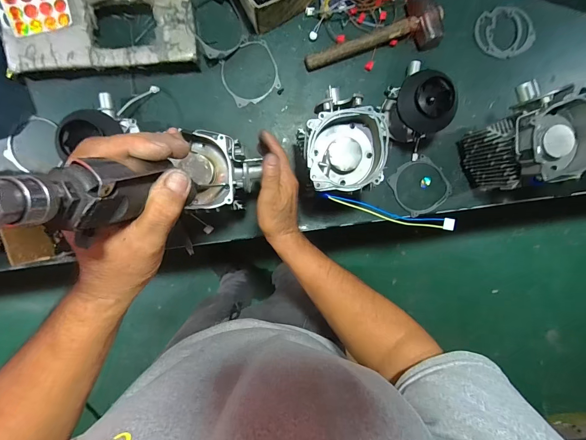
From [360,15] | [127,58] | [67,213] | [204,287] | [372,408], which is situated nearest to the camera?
[67,213]

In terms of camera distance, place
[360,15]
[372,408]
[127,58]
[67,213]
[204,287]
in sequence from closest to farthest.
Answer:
[67,213] < [372,408] < [127,58] < [360,15] < [204,287]

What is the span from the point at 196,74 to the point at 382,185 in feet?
1.472

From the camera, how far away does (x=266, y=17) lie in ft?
1.897

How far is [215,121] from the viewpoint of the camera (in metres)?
0.651

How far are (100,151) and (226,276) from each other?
109.8 centimetres

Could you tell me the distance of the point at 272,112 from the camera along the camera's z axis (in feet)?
2.145

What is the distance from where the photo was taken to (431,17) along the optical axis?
1.995 feet

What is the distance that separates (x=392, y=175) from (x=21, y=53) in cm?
73.3

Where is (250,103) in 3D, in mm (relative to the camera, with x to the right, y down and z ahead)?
(-87, -240, 651)

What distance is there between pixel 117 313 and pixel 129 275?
0.155 ft

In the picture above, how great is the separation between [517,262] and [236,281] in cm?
133.8

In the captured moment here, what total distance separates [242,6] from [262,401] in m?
0.691

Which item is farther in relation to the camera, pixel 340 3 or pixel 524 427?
pixel 340 3

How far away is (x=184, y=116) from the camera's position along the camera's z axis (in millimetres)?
649

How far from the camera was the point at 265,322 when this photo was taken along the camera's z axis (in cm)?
43.4

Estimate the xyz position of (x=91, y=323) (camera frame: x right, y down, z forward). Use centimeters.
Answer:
(-15.9, 8.1, 25.0)

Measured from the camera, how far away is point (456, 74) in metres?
0.661

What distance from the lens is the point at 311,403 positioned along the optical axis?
0.720 ft

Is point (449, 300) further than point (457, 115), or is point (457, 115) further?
point (449, 300)

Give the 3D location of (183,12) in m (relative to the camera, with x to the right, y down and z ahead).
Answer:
(-0.201, -0.379, 0.576)

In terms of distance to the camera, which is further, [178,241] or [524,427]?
[178,241]

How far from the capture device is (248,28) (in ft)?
2.086
